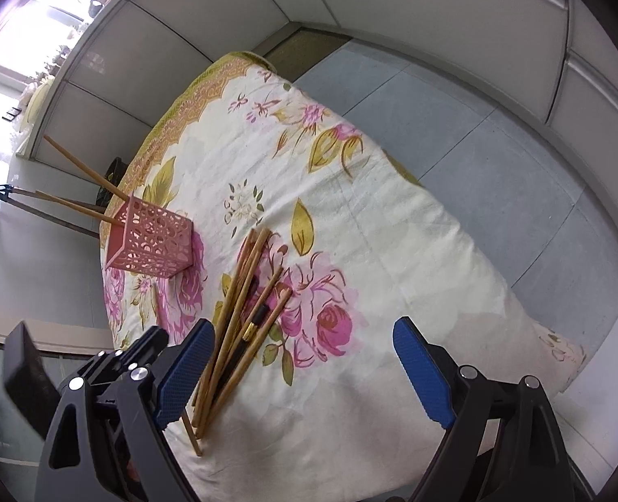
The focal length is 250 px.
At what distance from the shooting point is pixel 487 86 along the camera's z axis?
14.44 inches

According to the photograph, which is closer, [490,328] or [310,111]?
[490,328]

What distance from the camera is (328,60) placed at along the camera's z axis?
71.8cm

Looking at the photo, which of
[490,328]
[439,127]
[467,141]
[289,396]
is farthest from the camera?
[439,127]

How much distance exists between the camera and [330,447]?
16.2 cm

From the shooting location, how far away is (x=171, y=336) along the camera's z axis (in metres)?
0.290

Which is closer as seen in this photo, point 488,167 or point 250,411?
point 250,411

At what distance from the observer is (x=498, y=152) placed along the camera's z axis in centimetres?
40.7

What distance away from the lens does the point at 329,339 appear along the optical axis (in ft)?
0.620

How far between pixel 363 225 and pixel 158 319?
316mm

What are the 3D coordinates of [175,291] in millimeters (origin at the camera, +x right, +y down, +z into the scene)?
(-180, 55, 302)

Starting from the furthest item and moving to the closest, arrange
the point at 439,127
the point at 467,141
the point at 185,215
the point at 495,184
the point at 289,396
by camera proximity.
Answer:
1. the point at 439,127
2. the point at 467,141
3. the point at 495,184
4. the point at 185,215
5. the point at 289,396

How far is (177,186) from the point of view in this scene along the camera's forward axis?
36.2 cm

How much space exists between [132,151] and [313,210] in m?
1.158

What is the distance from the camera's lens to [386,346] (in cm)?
16.5

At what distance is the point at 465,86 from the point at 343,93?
1.194 ft

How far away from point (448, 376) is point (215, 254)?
0.864 feet

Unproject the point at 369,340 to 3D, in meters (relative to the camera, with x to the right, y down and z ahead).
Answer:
(0.045, 0.065, 0.173)

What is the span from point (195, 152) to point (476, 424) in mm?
445

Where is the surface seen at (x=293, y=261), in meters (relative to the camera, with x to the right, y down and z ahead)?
(-0.013, 0.009, 0.221)

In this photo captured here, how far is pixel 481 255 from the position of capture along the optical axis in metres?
0.149

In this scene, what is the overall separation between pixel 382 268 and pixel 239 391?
183mm

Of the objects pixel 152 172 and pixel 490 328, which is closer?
pixel 490 328
